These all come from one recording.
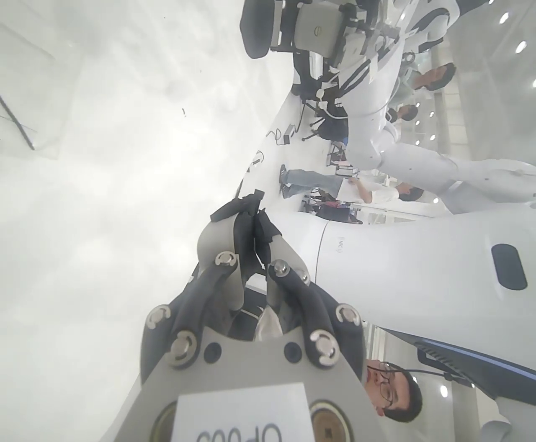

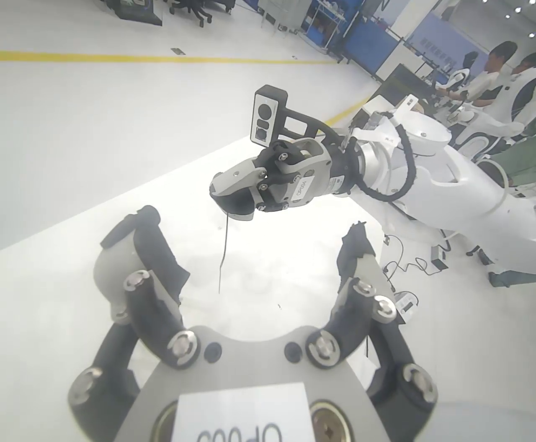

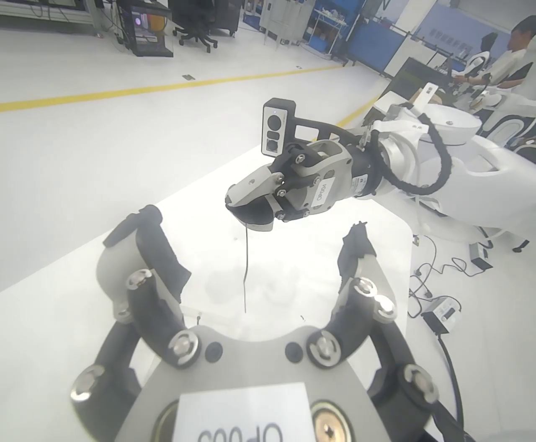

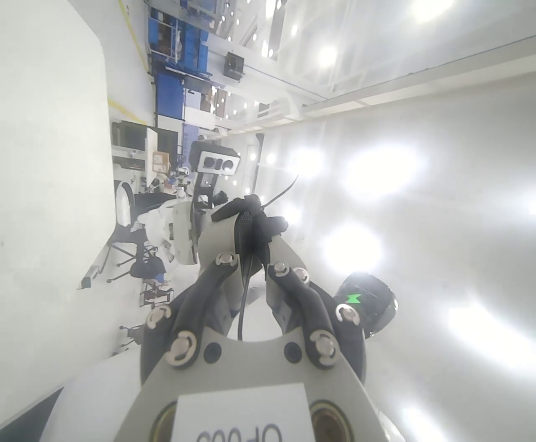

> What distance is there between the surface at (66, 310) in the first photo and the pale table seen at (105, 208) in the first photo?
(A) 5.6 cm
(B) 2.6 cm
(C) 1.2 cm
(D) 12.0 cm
D
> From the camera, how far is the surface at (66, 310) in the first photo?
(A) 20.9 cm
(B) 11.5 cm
A
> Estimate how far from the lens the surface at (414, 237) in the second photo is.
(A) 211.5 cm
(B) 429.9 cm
A
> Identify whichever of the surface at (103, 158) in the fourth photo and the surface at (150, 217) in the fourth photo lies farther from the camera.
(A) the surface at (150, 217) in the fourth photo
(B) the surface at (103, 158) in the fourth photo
B
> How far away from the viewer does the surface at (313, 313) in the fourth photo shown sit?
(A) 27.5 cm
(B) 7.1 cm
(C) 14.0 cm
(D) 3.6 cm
B
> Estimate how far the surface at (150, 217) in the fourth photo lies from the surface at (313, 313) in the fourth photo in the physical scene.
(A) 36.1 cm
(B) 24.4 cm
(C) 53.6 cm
A
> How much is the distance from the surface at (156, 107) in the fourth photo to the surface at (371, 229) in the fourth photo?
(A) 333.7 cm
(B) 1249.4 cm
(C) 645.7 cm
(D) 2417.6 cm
C
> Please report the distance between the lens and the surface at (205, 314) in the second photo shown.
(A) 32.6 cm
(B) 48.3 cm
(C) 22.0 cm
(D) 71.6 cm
A
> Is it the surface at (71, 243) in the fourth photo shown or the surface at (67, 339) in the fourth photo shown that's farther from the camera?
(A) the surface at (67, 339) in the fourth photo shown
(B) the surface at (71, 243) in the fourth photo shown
A
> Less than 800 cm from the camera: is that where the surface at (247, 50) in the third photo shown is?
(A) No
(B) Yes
B
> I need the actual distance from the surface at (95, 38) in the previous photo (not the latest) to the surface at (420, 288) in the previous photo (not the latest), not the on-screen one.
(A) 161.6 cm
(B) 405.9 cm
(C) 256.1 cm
B
